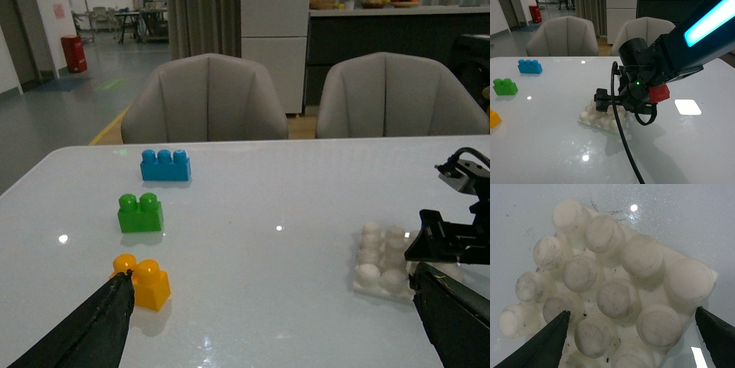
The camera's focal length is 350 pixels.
The in-plane displacement between the gripper axis and the yellow block at (x=142, y=280) amounts to 11.3 cm left and 21.7 cm down.
The forward offset of the yellow block at (x=142, y=280) from the gripper's fingertips along the approach axis is 21.8 cm.
